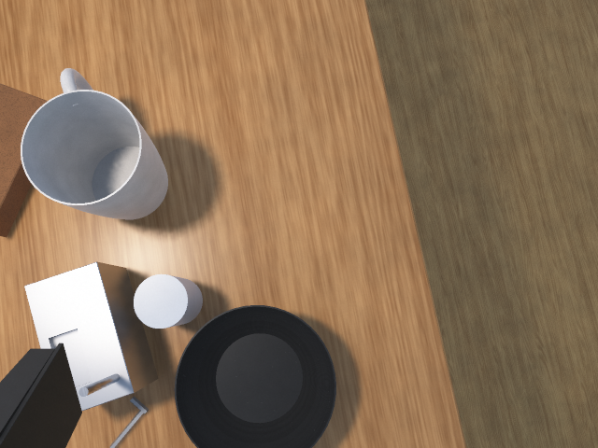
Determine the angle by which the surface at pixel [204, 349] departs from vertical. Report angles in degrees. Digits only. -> 28
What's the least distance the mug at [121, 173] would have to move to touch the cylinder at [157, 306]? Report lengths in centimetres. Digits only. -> 5.4
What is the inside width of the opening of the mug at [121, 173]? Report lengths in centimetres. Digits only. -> 7.8
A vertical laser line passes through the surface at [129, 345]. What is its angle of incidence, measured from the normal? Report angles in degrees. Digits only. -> 90
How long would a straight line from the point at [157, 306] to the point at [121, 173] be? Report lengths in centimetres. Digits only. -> 13.7
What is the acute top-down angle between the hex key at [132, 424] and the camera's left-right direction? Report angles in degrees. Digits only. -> 51
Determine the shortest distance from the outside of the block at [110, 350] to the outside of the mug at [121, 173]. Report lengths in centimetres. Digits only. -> 3.5
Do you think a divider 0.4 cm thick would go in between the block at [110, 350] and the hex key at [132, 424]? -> yes
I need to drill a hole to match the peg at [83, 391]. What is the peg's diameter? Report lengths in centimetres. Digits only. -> 0.6
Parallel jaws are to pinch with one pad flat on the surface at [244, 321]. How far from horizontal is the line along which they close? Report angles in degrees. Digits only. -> 28
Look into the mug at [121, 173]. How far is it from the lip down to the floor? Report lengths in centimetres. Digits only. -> 10.2
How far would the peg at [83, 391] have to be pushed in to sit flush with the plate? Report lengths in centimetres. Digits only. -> 5.6
